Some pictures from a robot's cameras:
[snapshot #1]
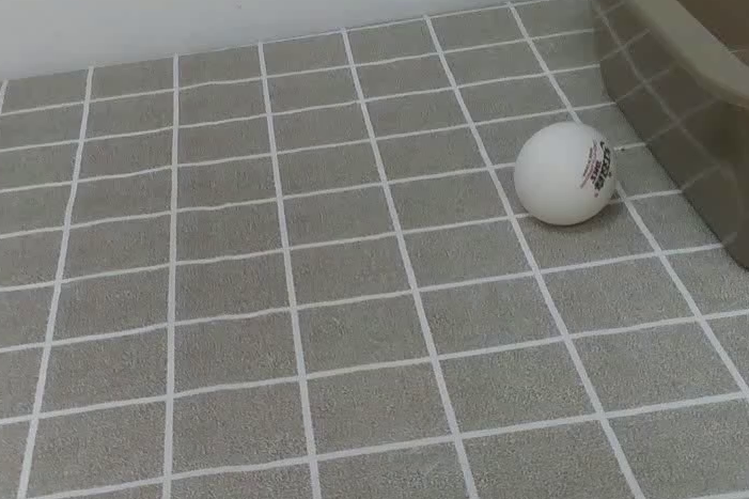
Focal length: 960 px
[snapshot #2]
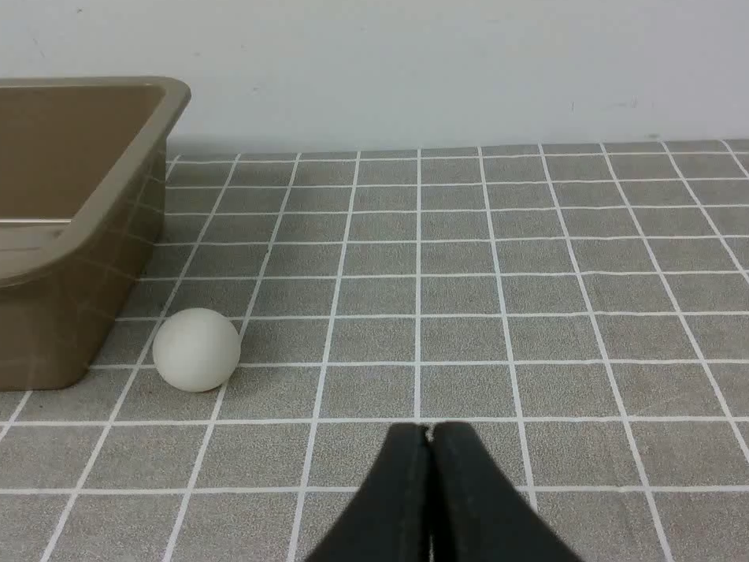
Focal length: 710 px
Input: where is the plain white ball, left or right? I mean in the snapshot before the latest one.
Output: right
